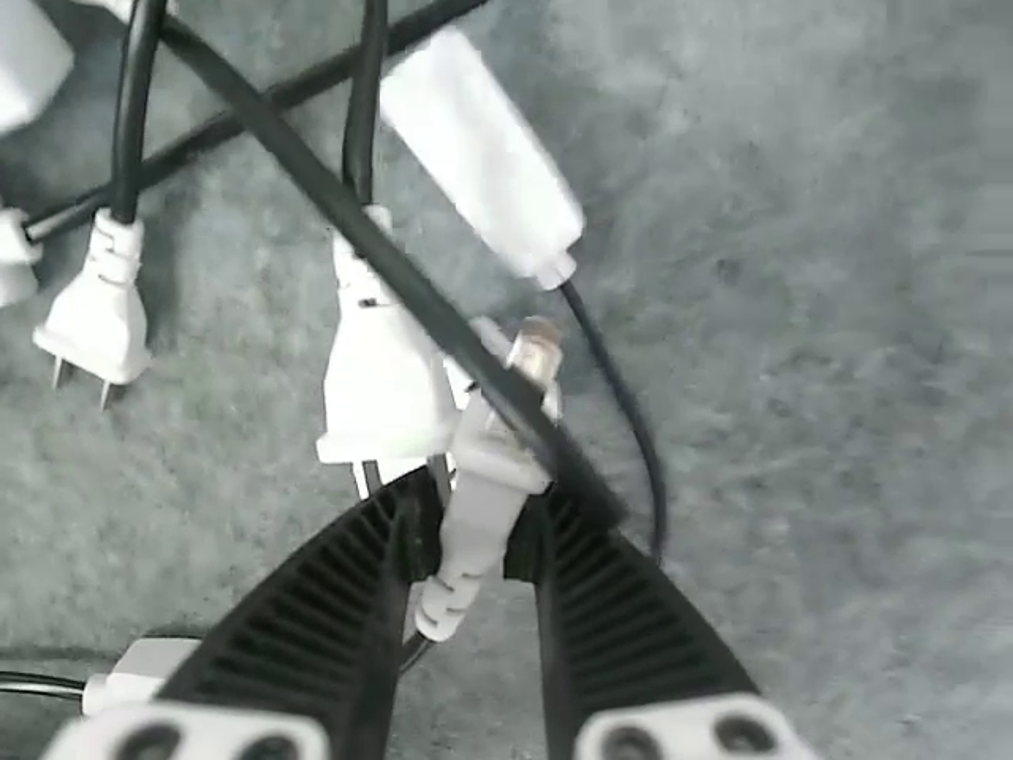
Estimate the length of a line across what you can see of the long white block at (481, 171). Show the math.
Real size ≈ 2.3 cm
Edge pixels: (448, 199), (532, 131)
Size in the image = √((532 - 448)² + (199 - 131)²) = 108 px
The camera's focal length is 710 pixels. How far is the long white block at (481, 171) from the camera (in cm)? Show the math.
Depth = focal length · real size / size in the image = 710 · 2.3 / 108 = 15.1 cm
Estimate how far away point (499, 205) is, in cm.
14.9
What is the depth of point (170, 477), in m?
0.195
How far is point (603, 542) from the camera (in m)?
0.111
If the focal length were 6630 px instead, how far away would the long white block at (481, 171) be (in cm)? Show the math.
Depth = focal length · real size / size in the image = 6630 · 2.3 / 108 = 141.2 cm
